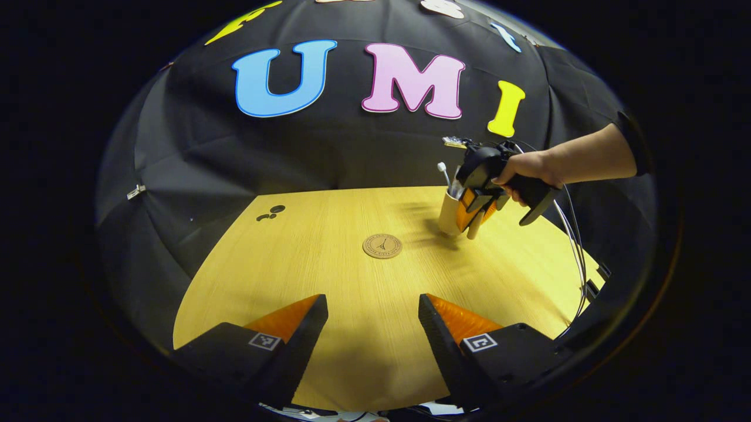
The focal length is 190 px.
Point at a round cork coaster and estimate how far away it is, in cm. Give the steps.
Pixel: (382, 245)
Endpoints: (362, 246), (401, 246)
Span in the image = 401 - 362 = 39 px
Physical span ≈ 8.9 cm
Depth = focal length * physical span / span in the image = 190 * 8.9 / 39 = 43.4 cm
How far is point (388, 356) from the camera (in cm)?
19.5
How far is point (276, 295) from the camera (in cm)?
28.0
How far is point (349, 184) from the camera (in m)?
0.67
